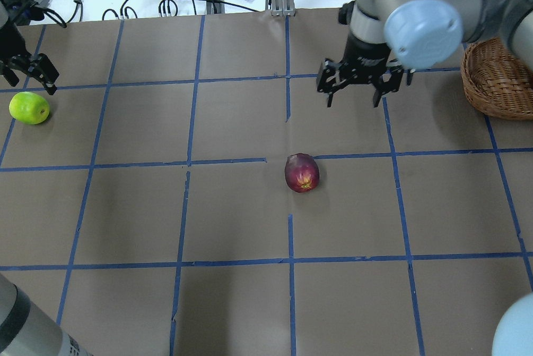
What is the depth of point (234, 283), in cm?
77.2
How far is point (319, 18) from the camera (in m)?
1.055
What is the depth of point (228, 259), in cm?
79.7
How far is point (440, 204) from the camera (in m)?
0.821
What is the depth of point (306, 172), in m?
0.789
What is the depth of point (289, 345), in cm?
71.8
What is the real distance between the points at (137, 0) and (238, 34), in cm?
44.1
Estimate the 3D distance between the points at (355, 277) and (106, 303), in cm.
52.0
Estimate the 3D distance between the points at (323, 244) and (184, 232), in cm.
30.9
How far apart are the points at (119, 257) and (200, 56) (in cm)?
56.8
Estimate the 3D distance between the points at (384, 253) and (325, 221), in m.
0.139
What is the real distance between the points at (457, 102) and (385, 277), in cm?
47.2
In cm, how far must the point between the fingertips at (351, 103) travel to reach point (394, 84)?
9.3
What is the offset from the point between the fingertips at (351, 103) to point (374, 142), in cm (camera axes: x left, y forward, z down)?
-8.5, 16.1, 6.7
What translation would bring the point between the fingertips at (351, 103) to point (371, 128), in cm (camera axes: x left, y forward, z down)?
-8.2, 17.6, 3.2
